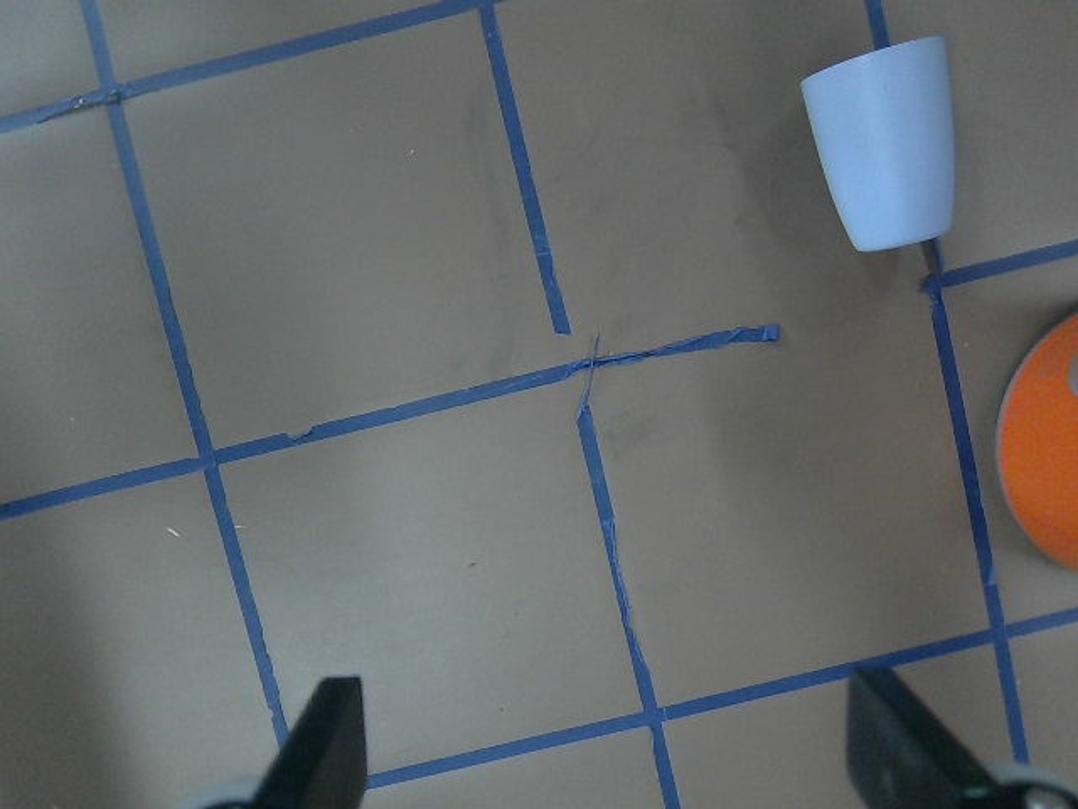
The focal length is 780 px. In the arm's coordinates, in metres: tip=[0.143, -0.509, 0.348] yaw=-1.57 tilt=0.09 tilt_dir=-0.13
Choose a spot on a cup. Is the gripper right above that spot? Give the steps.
Cup: at (881, 118)
Spot straight below the gripper: (560, 486)
Gap right in the image ~ 0.177 m
Gap up in the image ~ 0.206 m
Image right, in the arm's axes = (cos(yaw), sin(yaw)) = (cos(-1.57), sin(-1.57)) = (0.001, -1.000)
Image up, in the arm's axes = (-sin(yaw), cos(yaw)) = (1.000, 0.001)
Move = gap right * image right + gap up * image up = 0.177 * (0.001, -1.000) + 0.206 * (1.000, 0.001) = (0.206, -0.177) m
New position = tip + move = (0.143, -0.509) + (0.206, -0.177) = (0.349, -0.686) m
Distance to move = sqrt(0.206**2 + (-0.177)**2) = 0.272 m
Lined up (within 0.02 m)? 0.272 >= 0.02, so no
